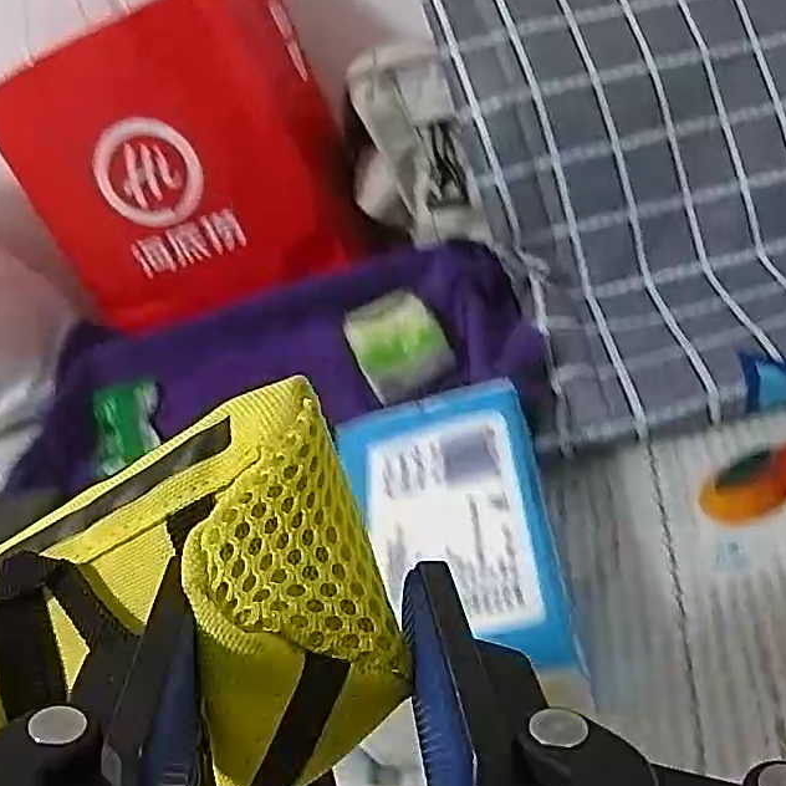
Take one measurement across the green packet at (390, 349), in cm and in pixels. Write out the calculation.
Physical size ≈ 5.5 cm
Endpoints: (360, 365), (439, 325)
Size in pixels = √((439 - 360)² + (365 - 325)²) = 89 px
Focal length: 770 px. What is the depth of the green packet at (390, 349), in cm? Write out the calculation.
Depth = focal length · physical size / size in pixels = 770 · 5.5 / 89 = 47.6 cm
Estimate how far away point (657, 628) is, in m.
0.28
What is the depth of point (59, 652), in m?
0.13
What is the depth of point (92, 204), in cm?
57.7
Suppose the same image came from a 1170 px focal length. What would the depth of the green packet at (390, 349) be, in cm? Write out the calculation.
Depth = focal length · physical size / size in pixels = 1170 · 5.5 / 89 = 72.3 cm
